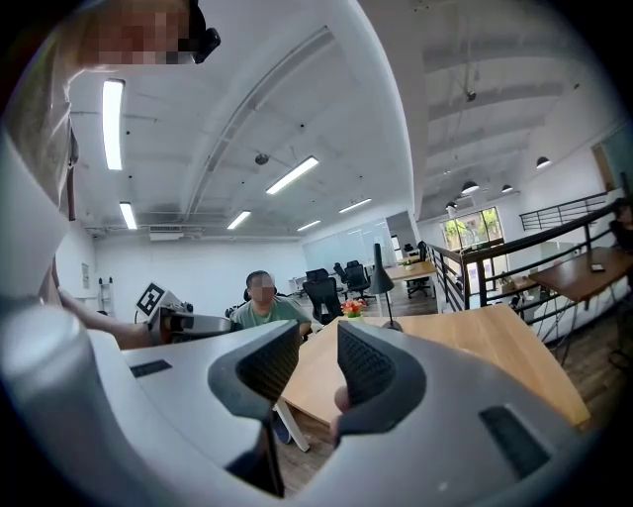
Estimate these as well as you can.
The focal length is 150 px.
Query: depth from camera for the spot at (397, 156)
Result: Approximately 3.55m.
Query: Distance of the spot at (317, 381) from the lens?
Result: Approximately 0.50m.
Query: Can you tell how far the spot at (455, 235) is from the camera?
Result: Approximately 4.58m.
